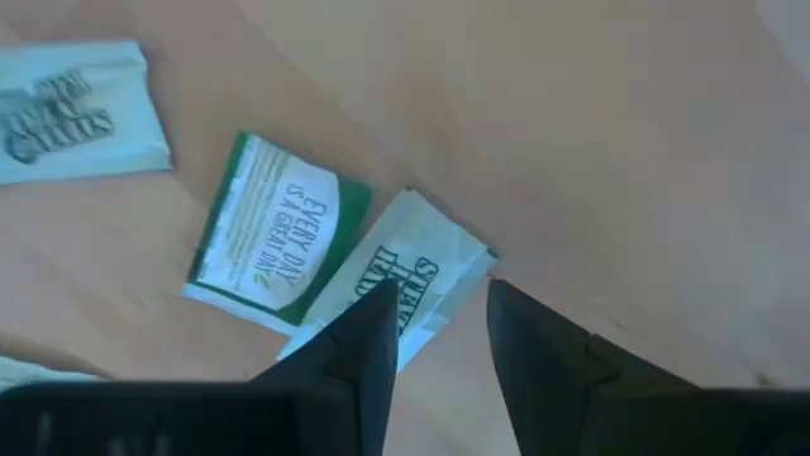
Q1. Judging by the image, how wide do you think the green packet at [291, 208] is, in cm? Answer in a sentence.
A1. To grasp the green packet at [291, 208], the gripper must open about 4.1cm.

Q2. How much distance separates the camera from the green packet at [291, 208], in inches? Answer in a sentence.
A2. The camera sees the green packet at [291, 208] at a depth of 4.7in.

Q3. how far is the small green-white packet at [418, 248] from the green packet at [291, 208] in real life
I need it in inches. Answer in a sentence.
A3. The green packet at [291, 208] and the small green-white packet at [418, 248] sit about 1.5in from each other.

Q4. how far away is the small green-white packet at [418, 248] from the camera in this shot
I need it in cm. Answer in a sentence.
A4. From where the picture was taken, the small green-white packet at [418, 248] is about 12.1cm away.

